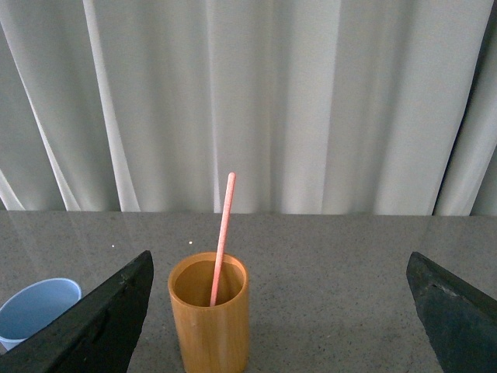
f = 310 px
The blue cup: how far in front of the fingers, along the direction the hand points?
A) 28.9 cm
B) 15.9 cm
C) 4.8 cm
D) 8.7 cm
B) 15.9 cm

How far to the left or right of where the gripper is pointing is the blue cup?
A) left 23.6 cm
B) right 23.6 cm
A) left 23.6 cm

How much up-down offset separates the blue cup from the TCP's approach line in the tool frame?
A) down 20.8 cm
B) up 20.8 cm
A) down 20.8 cm

